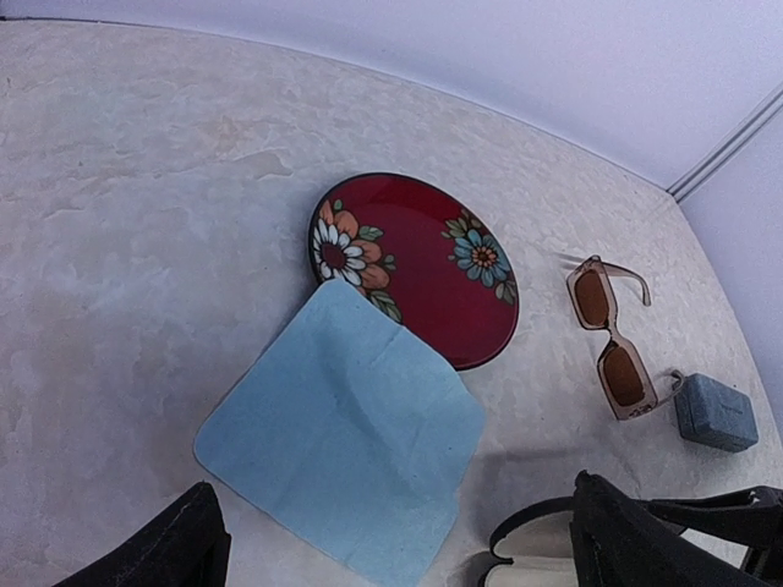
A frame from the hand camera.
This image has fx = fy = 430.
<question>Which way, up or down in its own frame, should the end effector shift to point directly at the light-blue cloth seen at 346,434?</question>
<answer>Down</answer>
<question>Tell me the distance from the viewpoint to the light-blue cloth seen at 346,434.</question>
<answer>22 cm</answer>
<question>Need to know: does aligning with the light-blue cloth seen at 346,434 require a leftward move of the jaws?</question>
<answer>Yep</answer>
